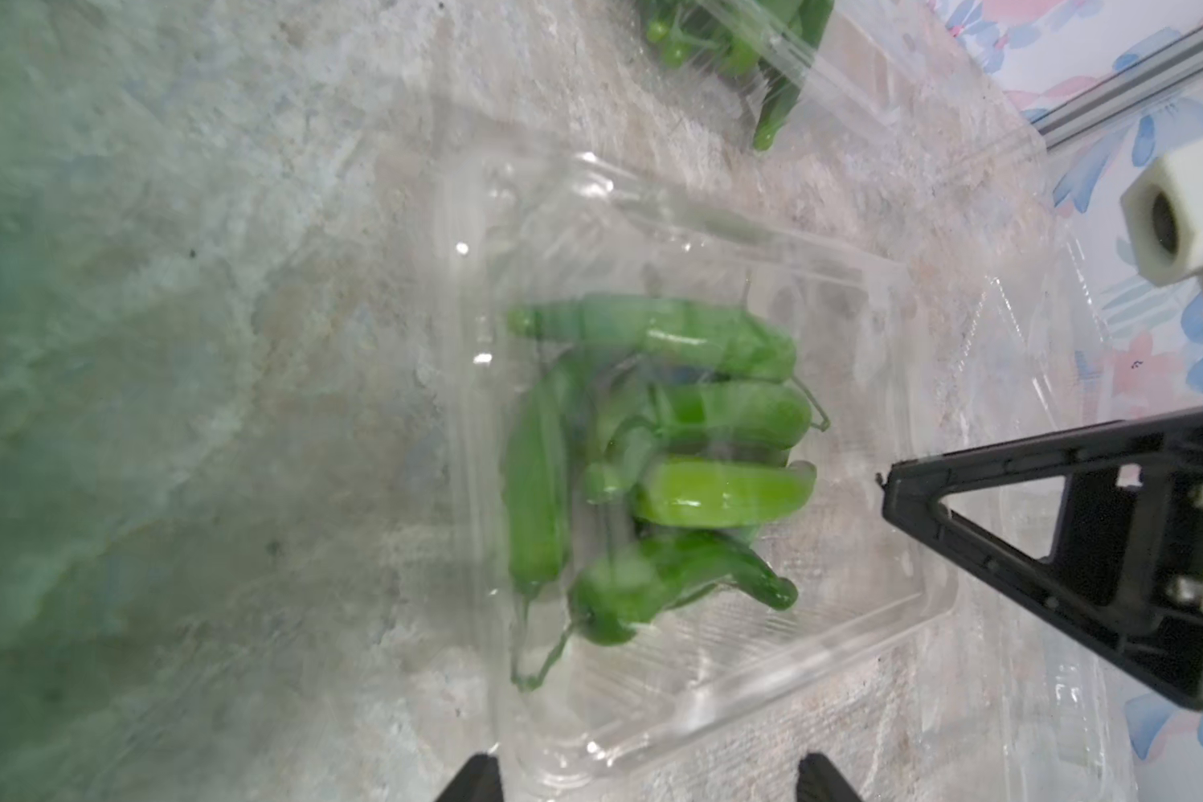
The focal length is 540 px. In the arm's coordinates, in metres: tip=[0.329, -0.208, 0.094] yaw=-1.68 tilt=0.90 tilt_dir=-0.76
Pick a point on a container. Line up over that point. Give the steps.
Container: pixel (552, 226)
Where the gripper would land: (486, 700)
Error right in the picture ≈ 0.014 m
Error up in the picture ≈ 0.146 m
Picture right, in the arm's axes = (cos(yaw), sin(yaw)) = (cos(-1.68), sin(-1.68)) = (-0.109, -0.994)
Picture up, in the arm's axes = (-sin(yaw), cos(yaw)) = (0.994, -0.109)
Move = error right × picture right + error up × picture up = 0.014 × (-0.109, -0.994) + 0.146 × (0.994, -0.109) = (0.144, -0.030) m
New position = tip + move = (0.329, -0.208) + (0.144, -0.030) = (0.473, -0.238) m
Length of the move = √(0.144² + (-0.030)²) = 0.147 m
Lined up already (within 0.02 m)? 0.147 ≥ 0.02, so no
